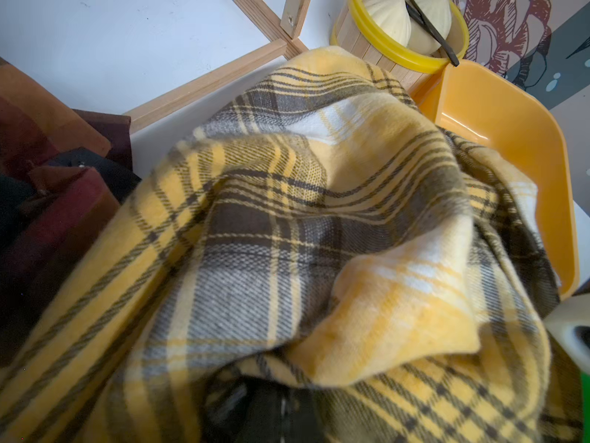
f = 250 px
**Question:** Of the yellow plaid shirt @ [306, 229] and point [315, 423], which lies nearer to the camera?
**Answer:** point [315, 423]

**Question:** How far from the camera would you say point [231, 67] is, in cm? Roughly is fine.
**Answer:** about 27 centimetres

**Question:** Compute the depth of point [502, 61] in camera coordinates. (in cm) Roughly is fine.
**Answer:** about 43 centimetres

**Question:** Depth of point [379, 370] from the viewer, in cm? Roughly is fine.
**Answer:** about 7 centimetres

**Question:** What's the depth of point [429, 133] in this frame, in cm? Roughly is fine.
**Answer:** about 11 centimetres

